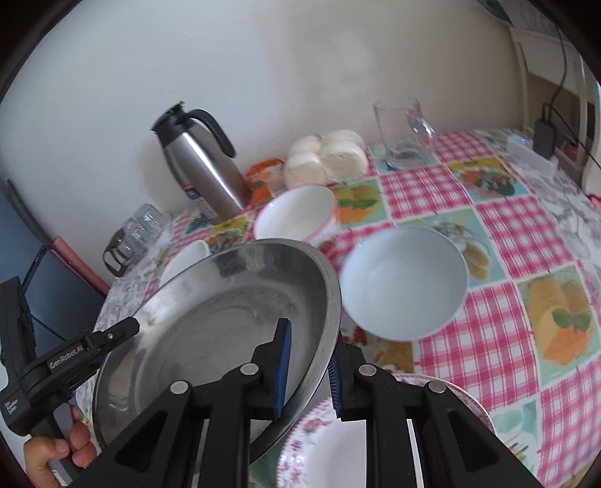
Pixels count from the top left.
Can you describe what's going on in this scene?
A hand-held gripper is positioned at a wide, tilted metal basin above a table with a patterned tablecloth. Around it are bowls, a plate with a floral rim, clear glassware and a steel jug with a black handle. A pale wall is behind the table.
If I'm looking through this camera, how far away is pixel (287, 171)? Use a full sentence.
Pixel (287, 171) has a depth from the camera of 372 millimeters.
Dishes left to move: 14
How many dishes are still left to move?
14 dishes
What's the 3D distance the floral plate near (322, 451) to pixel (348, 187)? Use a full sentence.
As the crow flies, the floral plate near (322, 451) to pixel (348, 187) is 372 millimeters.
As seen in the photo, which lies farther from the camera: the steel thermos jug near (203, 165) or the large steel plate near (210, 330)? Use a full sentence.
Ranking the steel thermos jug near (203, 165) and the large steel plate near (210, 330) by depth, the farther comes out as the steel thermos jug.
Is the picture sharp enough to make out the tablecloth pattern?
Yes, the checks and fruit pictures on the cloth are clear.
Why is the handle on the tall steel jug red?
It isn't red; the handle is black.
